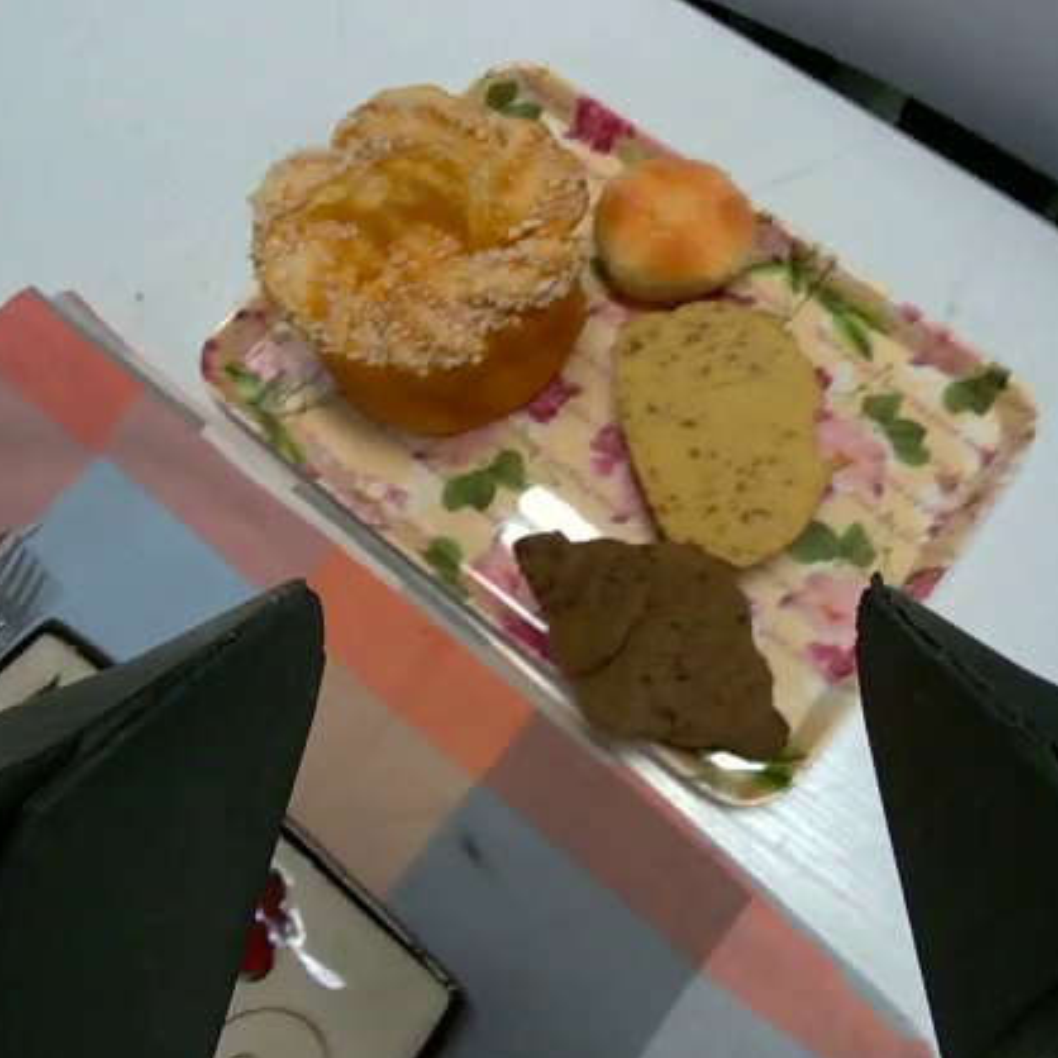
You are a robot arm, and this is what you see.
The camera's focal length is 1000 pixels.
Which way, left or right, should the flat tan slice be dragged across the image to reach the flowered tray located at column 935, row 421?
right
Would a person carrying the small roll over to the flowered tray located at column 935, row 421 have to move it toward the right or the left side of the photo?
right
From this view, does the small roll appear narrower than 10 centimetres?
yes
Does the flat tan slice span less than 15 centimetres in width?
yes
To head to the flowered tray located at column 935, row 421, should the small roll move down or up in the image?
down
